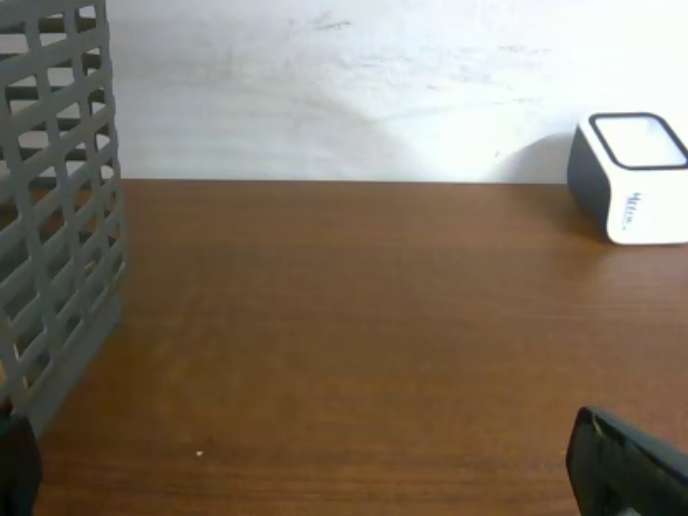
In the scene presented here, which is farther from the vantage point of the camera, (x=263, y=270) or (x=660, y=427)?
(x=263, y=270)

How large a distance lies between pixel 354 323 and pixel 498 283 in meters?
0.132

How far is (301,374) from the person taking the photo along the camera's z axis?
1.163 ft

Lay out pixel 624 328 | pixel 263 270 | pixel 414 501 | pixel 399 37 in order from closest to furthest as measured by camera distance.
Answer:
pixel 414 501 → pixel 624 328 → pixel 263 270 → pixel 399 37

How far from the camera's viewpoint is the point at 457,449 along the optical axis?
30.6cm

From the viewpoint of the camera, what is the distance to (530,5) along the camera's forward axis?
53.2cm

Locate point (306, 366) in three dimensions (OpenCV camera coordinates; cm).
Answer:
(-2.6, 7.3, 36.2)

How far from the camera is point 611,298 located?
0.435 metres

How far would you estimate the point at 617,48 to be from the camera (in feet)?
1.805

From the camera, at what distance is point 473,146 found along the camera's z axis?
61.0 centimetres

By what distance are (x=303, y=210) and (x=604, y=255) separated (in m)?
0.288

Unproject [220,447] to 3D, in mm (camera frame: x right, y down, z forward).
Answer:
(-70, 108, 303)

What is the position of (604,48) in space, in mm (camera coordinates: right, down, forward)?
(261, -210, 551)

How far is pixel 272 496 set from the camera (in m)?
0.277

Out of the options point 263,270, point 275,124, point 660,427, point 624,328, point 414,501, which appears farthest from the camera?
point 275,124

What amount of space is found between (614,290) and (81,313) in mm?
398

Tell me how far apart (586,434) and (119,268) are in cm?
34.9

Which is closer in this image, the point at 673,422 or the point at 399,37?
the point at 673,422

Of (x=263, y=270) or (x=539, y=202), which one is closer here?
(x=263, y=270)

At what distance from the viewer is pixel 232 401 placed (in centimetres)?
33.3

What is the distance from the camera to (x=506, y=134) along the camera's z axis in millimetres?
601

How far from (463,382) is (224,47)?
0.426 m

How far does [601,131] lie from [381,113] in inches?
8.63
